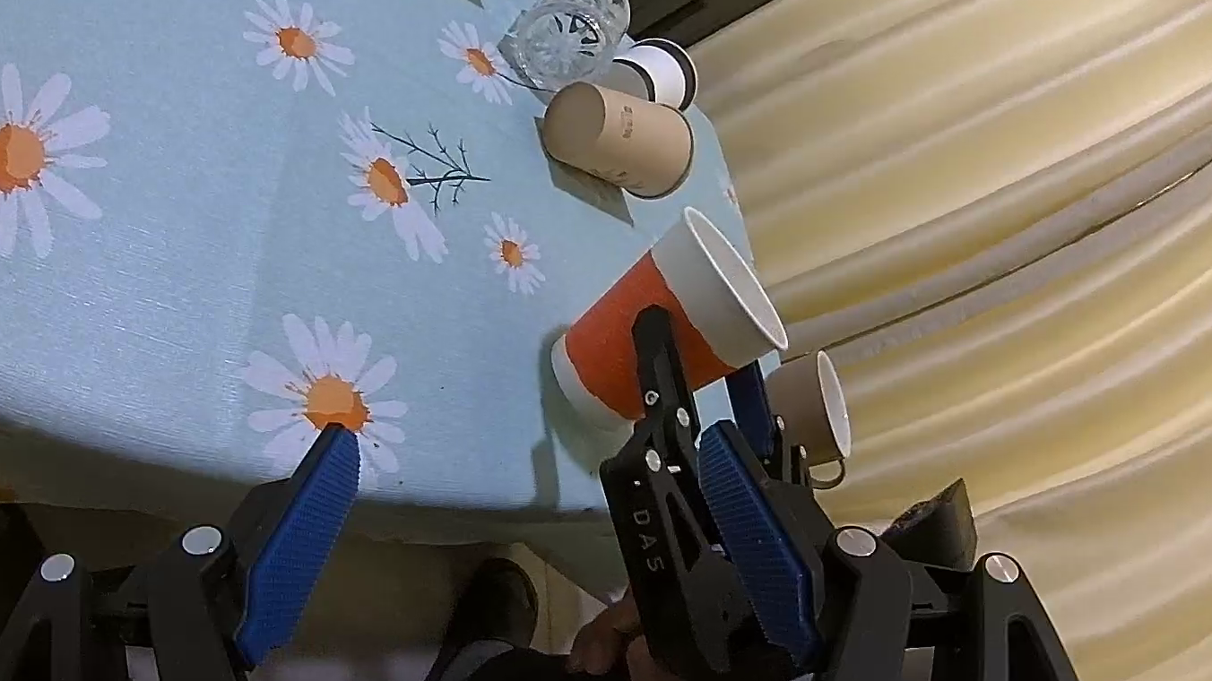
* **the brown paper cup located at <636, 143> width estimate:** 5.5 cm
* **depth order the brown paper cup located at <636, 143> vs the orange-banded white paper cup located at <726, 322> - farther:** the brown paper cup
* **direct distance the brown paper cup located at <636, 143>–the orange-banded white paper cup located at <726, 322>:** 15.7 cm
